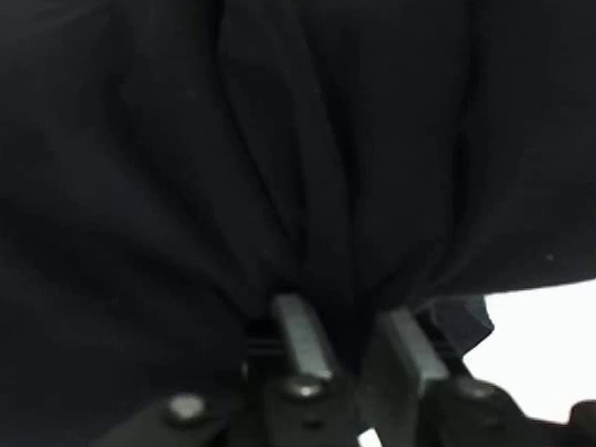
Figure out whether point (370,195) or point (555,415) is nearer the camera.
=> point (370,195)
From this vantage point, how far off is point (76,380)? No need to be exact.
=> 17 cm
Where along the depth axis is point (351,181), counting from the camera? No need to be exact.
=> 17 cm
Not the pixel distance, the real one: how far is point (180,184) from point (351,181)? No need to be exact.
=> 4 cm
